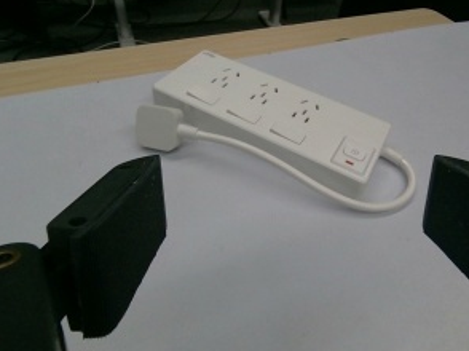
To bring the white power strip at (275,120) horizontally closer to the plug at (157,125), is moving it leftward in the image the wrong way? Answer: no
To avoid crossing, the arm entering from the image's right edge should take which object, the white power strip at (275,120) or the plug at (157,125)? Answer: the white power strip
